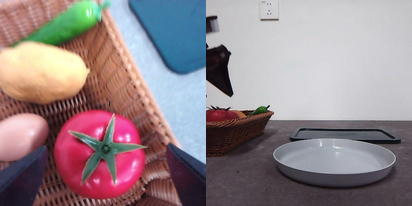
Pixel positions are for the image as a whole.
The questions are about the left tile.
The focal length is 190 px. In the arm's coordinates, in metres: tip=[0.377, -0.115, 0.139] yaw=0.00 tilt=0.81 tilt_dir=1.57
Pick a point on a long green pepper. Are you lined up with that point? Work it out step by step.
Long green pepper: at (59, 28)
Spot straight below the gripper: (108, 158)
Offset right in the picture ≈ -0.056 m
Offset up in the picture ≈ 0.151 m
Picture right, in the arm's axes = (cos(yaw), sin(yaw)) = (cos(0.00), sin(0.00)) = (1.000, 0.000)
Picture up, in the arm's axes = (-sin(yaw), cos(yaw)) = (0.000, 1.000)
Move = offset right × picture right + offset up × picture up = -0.056 × (1.000, 0.000) + 0.151 × (0.000, 1.000) = (-0.056, 0.151) m
Target = tip + move = (0.377, -0.115) + (-0.056, 0.151) = (0.321, 0.036) m
Length of the move = √((-0.056)² + 0.151²) = 0.161 m
Lined up (within 0.02 m)? 0.161 ≥ 0.02, so no
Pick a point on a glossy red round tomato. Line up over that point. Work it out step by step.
Glossy red round tomato: at (100, 154)
Spot straight below the gripper: (108, 158)
Offset right in the picture ≈ -0.006 m
Offset up in the picture ≈ 0.004 m
Picture right, in the arm's axes = (cos(yaw), sin(yaw)) = (cos(0.00), sin(0.00)) = (1.000, 0.000)
Picture up, in the arm's axes = (-sin(yaw), cos(yaw)) = (0.000, 1.000)
Move = offset right × picture right + offset up × picture up = -0.006 × (1.000, 0.000) + 0.004 × (0.000, 1.000) = (-0.006, 0.004) m
Target = tip + move = (0.377, -0.115) + (-0.006, 0.004) = (0.371, -0.111) m
Length of the move = √((-0.006)² + 0.004²) = 0.007 m
Lined up already (within 0.02 m)? 0.007 < 0.02, so yes
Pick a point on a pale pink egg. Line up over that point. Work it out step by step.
Pale pink egg: at (16, 136)
Spot straight below the gripper: (108, 158)
Offset right in the picture ≈ -0.088 m
Offset up in the picture ≈ 0.026 m
Picture right, in the arm's axes = (cos(yaw), sin(yaw)) = (cos(0.00), sin(0.00)) = (1.000, 0.000)
Picture up, in the arm's axes = (-sin(yaw), cos(yaw)) = (0.000, 1.000)
Move = offset right × picture right + offset up × picture up = -0.088 × (1.000, 0.000) + 0.026 × (0.000, 1.000) = (-0.088, 0.026) m
Target = tip + move = (0.377, -0.115) + (-0.088, 0.026) = (0.289, -0.089) m
Length of the move = √((-0.088)² + 0.026²) = 0.092 m
Lined up already (within 0.02 m)? 0.092 ≥ 0.02, so no
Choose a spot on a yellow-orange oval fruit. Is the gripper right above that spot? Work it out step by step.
Yellow-orange oval fruit: at (39, 71)
Spot straight below the gripper: (108, 158)
Offset right in the picture ≈ -0.067 m
Offset up in the picture ≈ 0.085 m
Picture right, in the arm's axes = (cos(yaw), sin(yaw)) = (cos(0.00), sin(0.00)) = (1.000, 0.000)
Picture up, in the arm's axes = (-sin(yaw), cos(yaw)) = (0.000, 1.000)
Move = offset right × picture right + offset up × picture up = -0.067 × (1.000, 0.000) + 0.085 × (0.000, 1.000) = (-0.067, 0.085) m
Target = tip + move = (0.377, -0.115) + (-0.067, 0.085) = (0.310, -0.030) m
Length of the move = √((-0.067)² + 0.085²) = 0.108 m
Lined up (within 0.02 m)? 0.108 ≥ 0.02, so no
